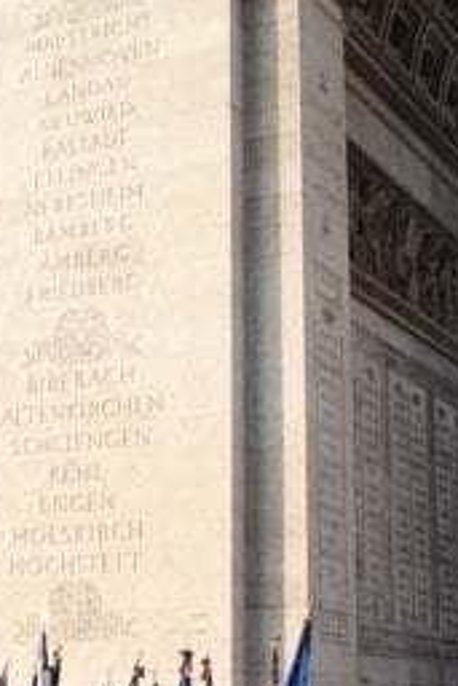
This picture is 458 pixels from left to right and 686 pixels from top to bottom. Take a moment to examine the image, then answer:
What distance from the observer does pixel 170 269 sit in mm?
19767

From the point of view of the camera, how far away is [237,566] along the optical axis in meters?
18.6

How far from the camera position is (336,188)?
21036 millimetres

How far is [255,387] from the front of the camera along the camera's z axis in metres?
19.3

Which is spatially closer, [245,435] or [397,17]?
[245,435]

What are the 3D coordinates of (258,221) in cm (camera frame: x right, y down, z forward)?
(37, -155, 1998)

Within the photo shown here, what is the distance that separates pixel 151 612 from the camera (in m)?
18.9

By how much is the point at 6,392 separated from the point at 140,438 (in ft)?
7.16

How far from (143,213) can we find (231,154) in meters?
1.39

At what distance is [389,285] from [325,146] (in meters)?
3.73

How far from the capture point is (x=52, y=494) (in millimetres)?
19763

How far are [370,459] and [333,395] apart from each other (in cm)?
283

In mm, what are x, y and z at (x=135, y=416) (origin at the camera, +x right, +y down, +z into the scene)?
(-1166, 914, 19494)

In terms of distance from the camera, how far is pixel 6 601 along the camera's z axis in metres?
19.7

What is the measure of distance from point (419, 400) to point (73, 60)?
25.6ft

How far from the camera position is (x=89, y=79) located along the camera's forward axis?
21.0 m

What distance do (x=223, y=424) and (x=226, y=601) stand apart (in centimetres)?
208

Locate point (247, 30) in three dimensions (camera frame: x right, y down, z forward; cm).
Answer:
(25, -411, 2062)

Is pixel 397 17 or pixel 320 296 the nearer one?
pixel 320 296

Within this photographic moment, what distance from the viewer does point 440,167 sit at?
2683cm

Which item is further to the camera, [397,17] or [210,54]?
[397,17]
